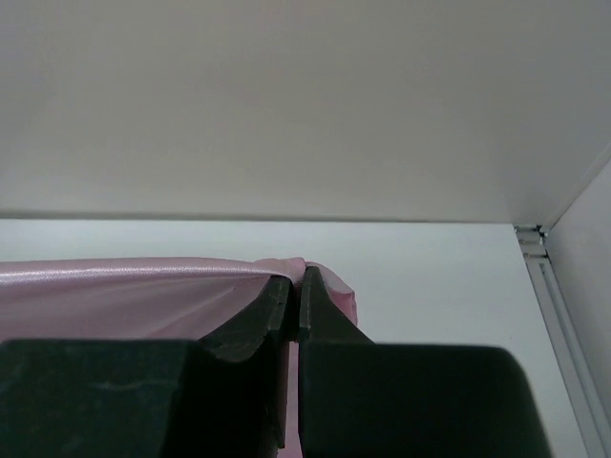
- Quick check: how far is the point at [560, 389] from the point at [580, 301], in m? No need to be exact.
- About 0.15m, straight-line.
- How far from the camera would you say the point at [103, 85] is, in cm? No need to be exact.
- I'd estimate 49cm.
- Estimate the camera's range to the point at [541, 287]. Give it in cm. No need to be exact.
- The depth is 63cm.
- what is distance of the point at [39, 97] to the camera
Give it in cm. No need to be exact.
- I'd say 51cm.
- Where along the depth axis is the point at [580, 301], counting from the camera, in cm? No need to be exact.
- Estimated at 60cm.
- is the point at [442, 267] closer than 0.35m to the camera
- No.
